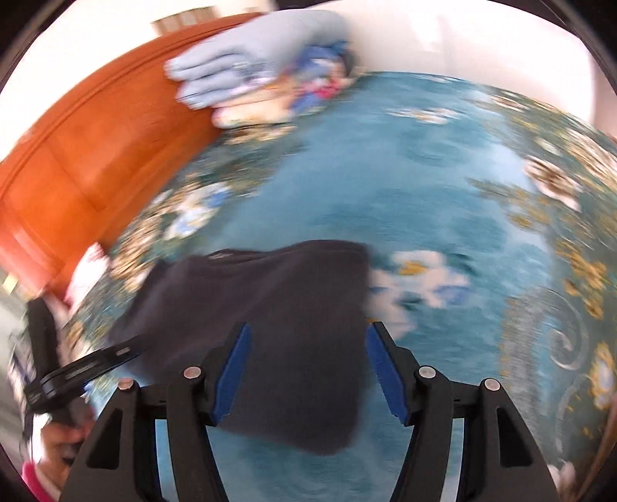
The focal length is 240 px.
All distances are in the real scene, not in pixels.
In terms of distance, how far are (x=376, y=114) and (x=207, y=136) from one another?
2.274 ft

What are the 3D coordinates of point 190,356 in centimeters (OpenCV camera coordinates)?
(-14.8, 11.4, 25.7)

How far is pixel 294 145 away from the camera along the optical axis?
608mm

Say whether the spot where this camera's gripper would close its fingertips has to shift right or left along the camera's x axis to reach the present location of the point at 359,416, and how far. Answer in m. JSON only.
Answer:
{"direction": "right", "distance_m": 0.051}

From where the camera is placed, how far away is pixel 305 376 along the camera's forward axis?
0.727ft

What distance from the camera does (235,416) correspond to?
0.700 ft

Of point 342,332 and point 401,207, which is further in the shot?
point 401,207

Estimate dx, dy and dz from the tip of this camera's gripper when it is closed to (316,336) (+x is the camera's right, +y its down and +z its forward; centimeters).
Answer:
(0.7, 3.7, 11.2)

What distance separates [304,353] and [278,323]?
4.6 cm

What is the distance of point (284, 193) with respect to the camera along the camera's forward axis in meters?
0.47

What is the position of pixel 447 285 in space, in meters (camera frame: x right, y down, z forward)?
(0.171, 0.024, 0.254)

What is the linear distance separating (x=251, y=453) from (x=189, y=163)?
97.7 cm

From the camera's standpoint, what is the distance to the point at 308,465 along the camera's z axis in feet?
0.60

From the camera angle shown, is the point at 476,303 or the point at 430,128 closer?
the point at 476,303

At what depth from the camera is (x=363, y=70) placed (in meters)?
1.00

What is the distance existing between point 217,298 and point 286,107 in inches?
28.16

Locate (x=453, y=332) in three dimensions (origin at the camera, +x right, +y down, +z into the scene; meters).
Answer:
(0.162, 0.074, 0.220)

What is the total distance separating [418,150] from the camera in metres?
0.43

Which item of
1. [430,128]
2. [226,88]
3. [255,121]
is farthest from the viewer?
[255,121]

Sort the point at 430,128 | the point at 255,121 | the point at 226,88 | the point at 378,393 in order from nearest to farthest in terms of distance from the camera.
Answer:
the point at 378,393, the point at 430,128, the point at 226,88, the point at 255,121

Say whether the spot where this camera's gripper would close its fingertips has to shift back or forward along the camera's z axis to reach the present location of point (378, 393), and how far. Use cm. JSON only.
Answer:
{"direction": "forward", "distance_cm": 8.0}

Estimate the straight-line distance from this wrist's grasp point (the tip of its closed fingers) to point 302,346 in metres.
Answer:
0.12

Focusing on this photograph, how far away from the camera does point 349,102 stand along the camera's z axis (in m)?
0.72

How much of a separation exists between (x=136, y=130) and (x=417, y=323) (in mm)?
984

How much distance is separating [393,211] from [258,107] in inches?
26.05

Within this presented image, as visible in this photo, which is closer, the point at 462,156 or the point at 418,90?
the point at 462,156

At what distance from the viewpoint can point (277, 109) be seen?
0.69 meters
